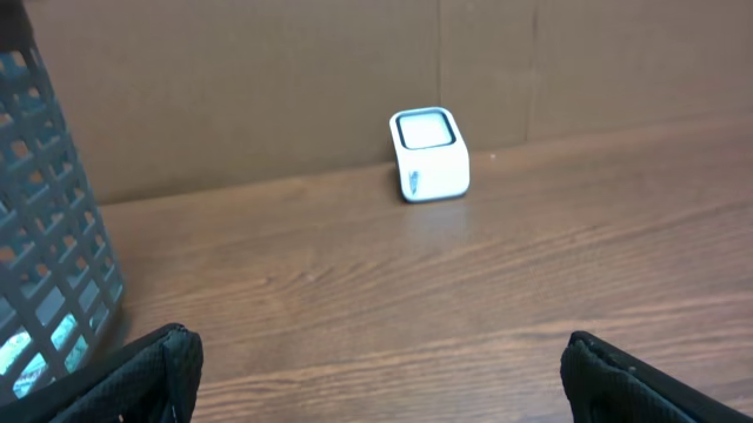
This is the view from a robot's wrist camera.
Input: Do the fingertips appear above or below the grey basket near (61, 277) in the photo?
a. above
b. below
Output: b. below
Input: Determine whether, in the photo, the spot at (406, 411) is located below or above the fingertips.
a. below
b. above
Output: a. below
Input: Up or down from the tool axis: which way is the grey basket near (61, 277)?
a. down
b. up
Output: a. down
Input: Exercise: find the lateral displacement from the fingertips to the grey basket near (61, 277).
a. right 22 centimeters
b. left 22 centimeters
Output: b. left 22 centimeters
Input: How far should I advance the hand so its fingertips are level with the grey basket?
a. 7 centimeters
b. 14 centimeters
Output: b. 14 centimeters
